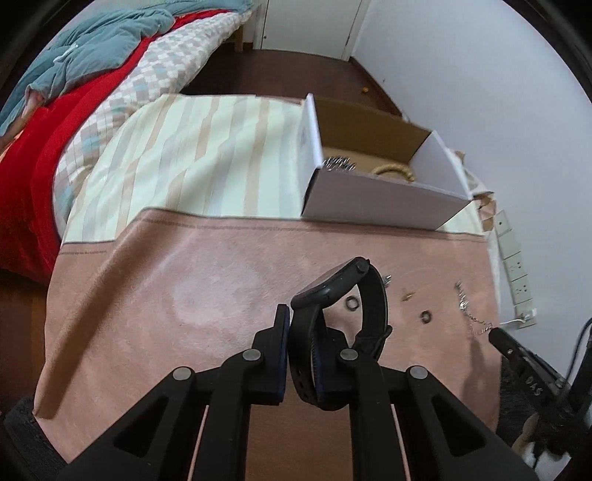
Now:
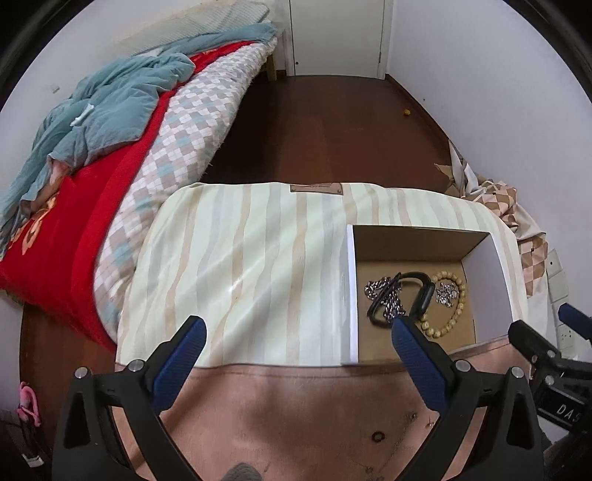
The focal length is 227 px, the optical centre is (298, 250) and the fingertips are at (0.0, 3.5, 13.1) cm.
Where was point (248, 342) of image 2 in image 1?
[206, 191]
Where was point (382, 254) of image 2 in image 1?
[338, 140]
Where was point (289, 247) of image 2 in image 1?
[253, 125]
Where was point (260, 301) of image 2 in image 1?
[223, 155]
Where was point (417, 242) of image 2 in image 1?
[370, 130]
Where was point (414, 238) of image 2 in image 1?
[367, 123]
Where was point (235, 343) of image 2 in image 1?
[192, 189]
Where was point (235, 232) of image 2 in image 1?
[203, 120]
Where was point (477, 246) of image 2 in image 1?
[422, 144]
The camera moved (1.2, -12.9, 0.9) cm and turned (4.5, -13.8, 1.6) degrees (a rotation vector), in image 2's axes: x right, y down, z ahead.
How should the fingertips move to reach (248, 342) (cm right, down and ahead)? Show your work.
Match in image 1: (206, 191)
Lens distortion: too large to triangulate
Depth by eye ~ 20.8 cm
Right of the camera ~ -4.9 cm
Down from the camera ~ 9.0 cm
Offset = (right, down, depth) - fingertips = (-4.9, 9.0, 20.8) - (0.0, 3.5, 13.1) = (-4.9, 5.5, 7.7) cm
Would the fingertips close on that exact spot? no
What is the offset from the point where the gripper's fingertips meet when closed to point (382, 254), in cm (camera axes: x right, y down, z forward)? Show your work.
Match in image 1: (338, 140)
Lens distortion: too large to triangulate
Depth by eye ~ 24.0 cm
Right of the camera ~ 9.4 cm
Down from the camera ~ 0.4 cm
Offset = (right, down, depth) - fingertips = (9.4, 0.4, 24.0) - (0.0, 3.5, 13.1) = (9.4, -3.1, 10.9) cm
Would the fingertips close on that exact spot? no
